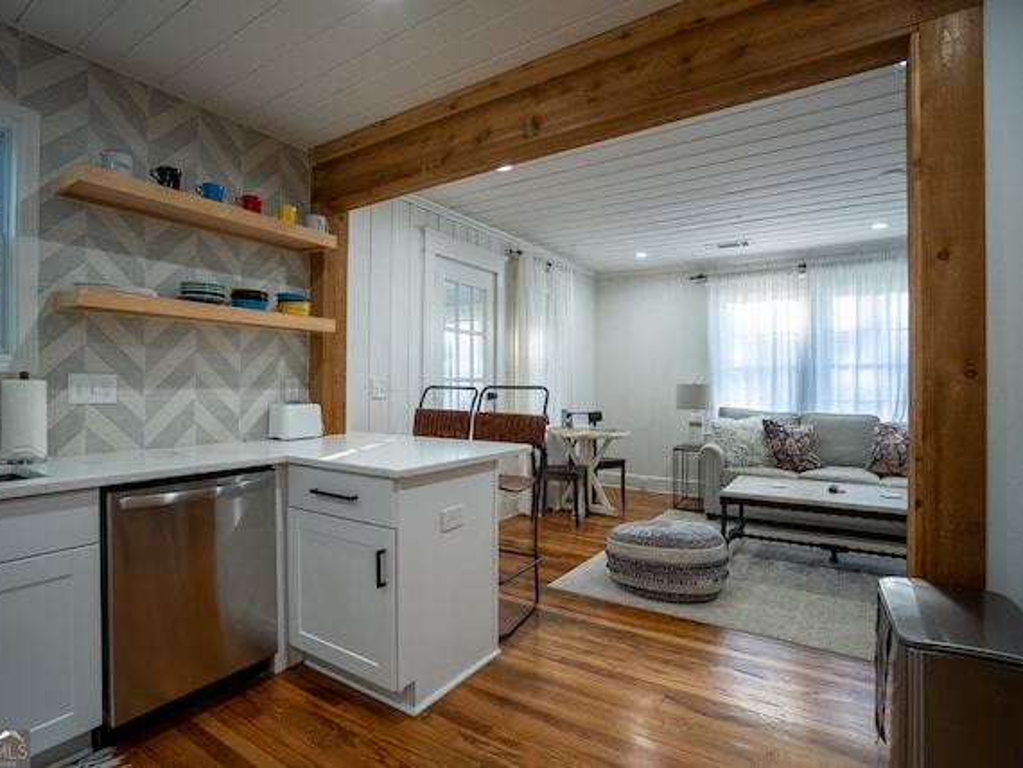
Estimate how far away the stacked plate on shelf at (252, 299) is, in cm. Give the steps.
Endpoints: (230, 296), (269, 301)
Actual size ≈ 18.9 cm
Size in the image = sqrt((269 - 230)^2 + (301 - 296)^2) = 39 px
Focal length ≈ 530 px
Distance from the camera = focal length * actual size / size in the image = 530 * 18.9 / 39 = 256.8 cm
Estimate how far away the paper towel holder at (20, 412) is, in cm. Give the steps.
Endpoints: (23, 372), (23, 463)
Actual size ≈ 32.1 cm
Size in the image = 463 - 372 = 91 px
Distance from the camera = focal length * actual size / size in the image = 530 * 32.1 / 91 = 187.0 cm
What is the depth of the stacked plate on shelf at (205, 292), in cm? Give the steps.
Endpoints: (179, 289), (227, 294)
Actual size ≈ 21.5 cm
Size in the image = sqrt((227 - 179)^2 + (294 - 289)^2) = 48 px
Distance from the camera = focal length * actual size / size in the image = 530 * 21.5 / 48 = 237.4 cm
